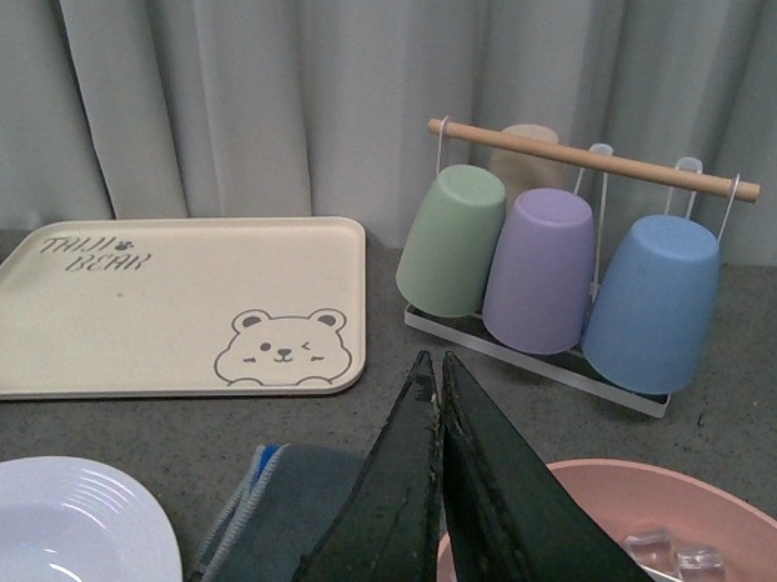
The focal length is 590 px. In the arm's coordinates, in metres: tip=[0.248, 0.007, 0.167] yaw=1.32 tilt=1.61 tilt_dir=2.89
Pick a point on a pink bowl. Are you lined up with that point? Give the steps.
Pink bowl: pixel (638, 523)
Spot straight below the gripper: below the image
Error right in the image ≈ 0.122 m
Error up in the image ≈ 0.119 m
Image right, in the arm's axes = (cos(yaw), sin(yaw)) = (cos(1.32), sin(1.32)) = (0.248, 0.969)
Image up, in the arm's axes = (-sin(yaw), cos(yaw)) = (-0.969, 0.248)
Move = error right × image right + error up × image up = 0.122 × (0.248, 0.969) + 0.119 × (-0.969, 0.248) = (-0.085, 0.148) m
New position = tip + move = (0.248, 0.007) + (-0.085, 0.148) = (0.163, 0.155) m
Distance to move = √((-0.085)² + 0.148²) = 0.171 m
Lined up (within 0.02 m)? 0.171 ≥ 0.02, so no
